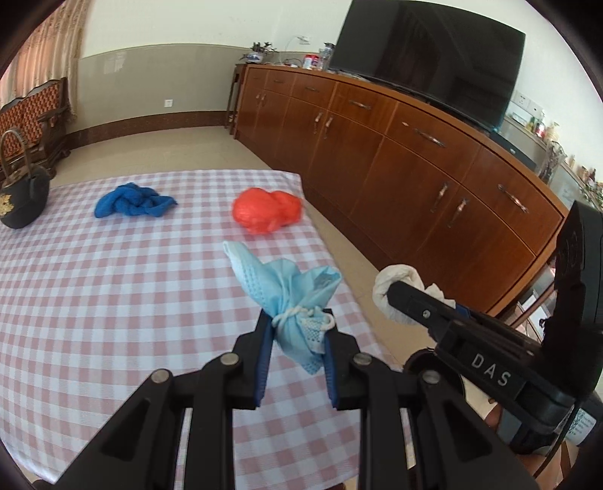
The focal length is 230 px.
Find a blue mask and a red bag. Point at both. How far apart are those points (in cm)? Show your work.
Blue mask: at (294, 296), depth ≈ 11.0 cm
Red bag: at (258, 210), depth ≈ 28.6 cm
Offset across the image ≈ 9.0 cm
Depth offset = 28.6 - 11.0 = 17.6 cm
Straight-line distance = √(offset across the image² + depth offset²) = √(9.0² + 17.6²) = 19.8 cm
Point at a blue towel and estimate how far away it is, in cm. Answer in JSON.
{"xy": [130, 199], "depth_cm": 26.6}
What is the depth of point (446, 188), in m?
0.67
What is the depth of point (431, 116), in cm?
62.1
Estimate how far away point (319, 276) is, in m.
0.12
